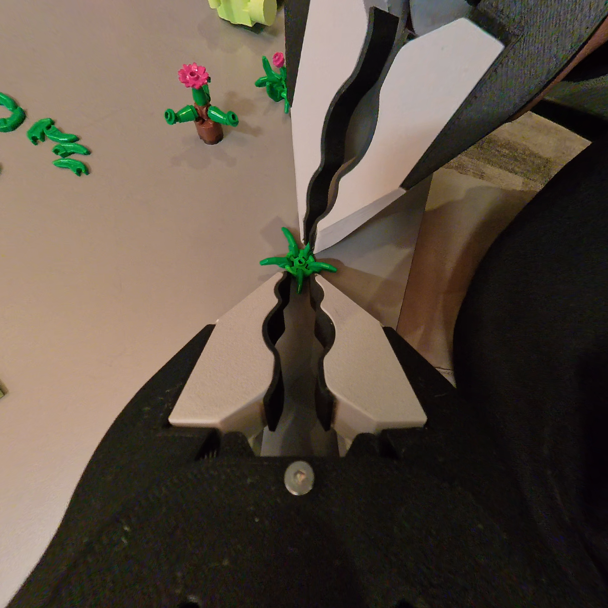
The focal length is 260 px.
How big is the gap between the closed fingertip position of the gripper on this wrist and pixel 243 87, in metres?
0.147

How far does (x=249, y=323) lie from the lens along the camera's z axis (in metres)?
0.097

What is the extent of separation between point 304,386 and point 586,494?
0.133m

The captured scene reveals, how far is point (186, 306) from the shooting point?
0.144 meters

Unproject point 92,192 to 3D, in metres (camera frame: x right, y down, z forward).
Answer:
(-0.127, -0.067, 0.153)

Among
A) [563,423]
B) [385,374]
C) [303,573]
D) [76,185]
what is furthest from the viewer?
[76,185]

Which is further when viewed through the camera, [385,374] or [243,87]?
[243,87]

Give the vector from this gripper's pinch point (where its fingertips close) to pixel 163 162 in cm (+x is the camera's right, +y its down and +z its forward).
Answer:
(-8.9, -7.5, 0.9)

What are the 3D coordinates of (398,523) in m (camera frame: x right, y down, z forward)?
(0.016, 0.038, 0.044)

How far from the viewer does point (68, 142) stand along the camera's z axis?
0.514ft

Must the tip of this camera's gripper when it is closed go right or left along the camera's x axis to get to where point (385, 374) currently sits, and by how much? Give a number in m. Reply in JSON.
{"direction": "right", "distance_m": 0.025}

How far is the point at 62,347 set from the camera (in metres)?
0.134

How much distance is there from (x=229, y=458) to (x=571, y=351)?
16.2 centimetres

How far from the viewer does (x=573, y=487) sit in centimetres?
11.6

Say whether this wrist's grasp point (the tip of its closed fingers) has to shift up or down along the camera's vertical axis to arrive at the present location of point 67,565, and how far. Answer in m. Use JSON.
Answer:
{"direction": "down", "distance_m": 0.058}

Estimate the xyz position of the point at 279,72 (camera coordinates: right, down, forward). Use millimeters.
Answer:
(-18, -167, 184)

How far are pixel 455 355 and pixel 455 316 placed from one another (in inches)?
0.97

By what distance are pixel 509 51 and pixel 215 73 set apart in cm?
19.0

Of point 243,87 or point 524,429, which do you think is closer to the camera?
point 524,429

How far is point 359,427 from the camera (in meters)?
0.068

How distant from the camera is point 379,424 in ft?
0.209

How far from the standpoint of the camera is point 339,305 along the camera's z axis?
0.108m

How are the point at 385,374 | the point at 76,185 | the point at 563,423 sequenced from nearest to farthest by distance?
1. the point at 385,374
2. the point at 563,423
3. the point at 76,185

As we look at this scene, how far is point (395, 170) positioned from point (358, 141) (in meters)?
0.054

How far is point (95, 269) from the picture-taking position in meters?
0.144

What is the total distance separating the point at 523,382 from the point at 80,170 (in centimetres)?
27.8

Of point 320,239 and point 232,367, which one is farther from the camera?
point 320,239
